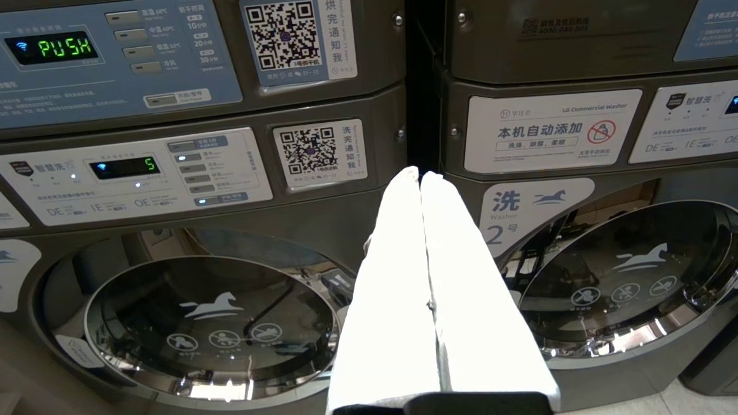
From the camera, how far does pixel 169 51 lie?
0.397 meters

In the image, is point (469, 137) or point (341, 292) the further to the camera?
point (341, 292)

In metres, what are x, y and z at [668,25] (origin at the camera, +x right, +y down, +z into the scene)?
(0.302, -0.183, 0.410)

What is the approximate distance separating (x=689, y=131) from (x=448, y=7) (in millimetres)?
342

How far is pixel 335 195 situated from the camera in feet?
1.805

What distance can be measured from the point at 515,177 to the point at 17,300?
780mm

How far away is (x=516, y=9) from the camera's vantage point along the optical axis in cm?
39.9

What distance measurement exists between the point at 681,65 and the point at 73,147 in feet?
2.173

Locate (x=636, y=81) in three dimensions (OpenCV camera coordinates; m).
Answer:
(0.298, -0.140, 0.454)

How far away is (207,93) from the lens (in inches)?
16.85

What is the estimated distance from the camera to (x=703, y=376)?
1.078m

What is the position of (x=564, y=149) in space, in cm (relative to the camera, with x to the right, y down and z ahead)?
(24.5, -7.2, 51.4)

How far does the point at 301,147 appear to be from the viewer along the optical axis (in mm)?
496

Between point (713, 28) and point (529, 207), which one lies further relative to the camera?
point (529, 207)

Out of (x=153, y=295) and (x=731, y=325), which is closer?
(x=153, y=295)

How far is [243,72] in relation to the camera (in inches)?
16.57

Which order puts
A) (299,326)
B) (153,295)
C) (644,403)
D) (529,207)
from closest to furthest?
(529,207) < (153,295) < (299,326) < (644,403)

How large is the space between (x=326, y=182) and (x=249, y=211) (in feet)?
0.346

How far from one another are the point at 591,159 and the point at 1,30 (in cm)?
62.8

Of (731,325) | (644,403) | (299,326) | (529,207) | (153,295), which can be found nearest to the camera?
(529,207)

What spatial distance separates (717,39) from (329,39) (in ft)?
1.315

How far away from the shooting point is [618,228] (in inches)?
25.31

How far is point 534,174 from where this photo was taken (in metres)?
0.540
